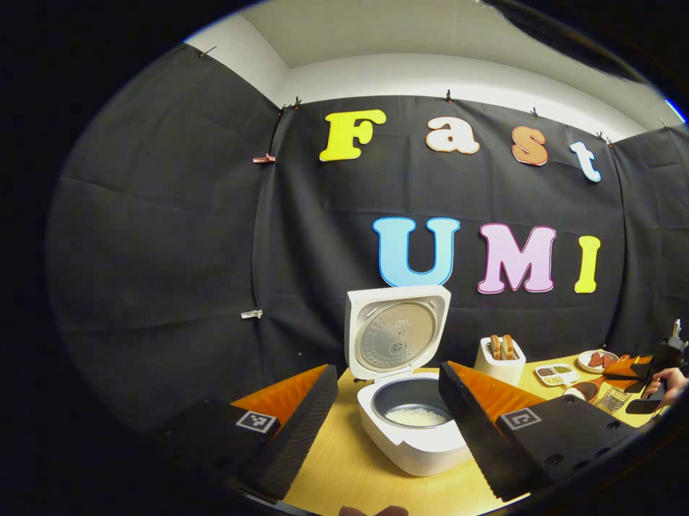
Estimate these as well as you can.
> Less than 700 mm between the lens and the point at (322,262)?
No
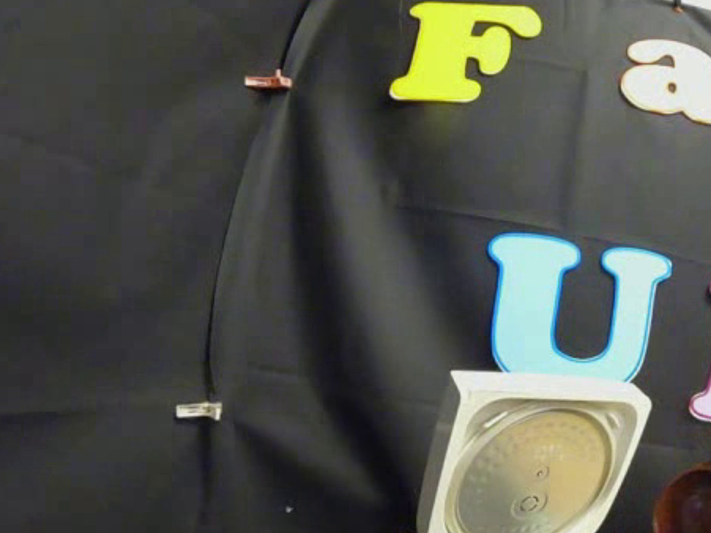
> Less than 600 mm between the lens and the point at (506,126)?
No
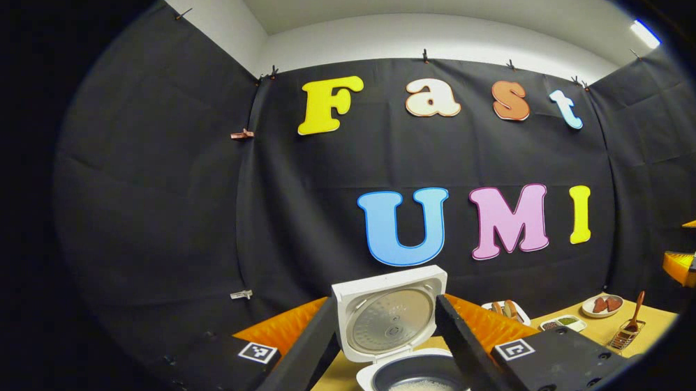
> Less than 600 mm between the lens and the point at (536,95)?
No
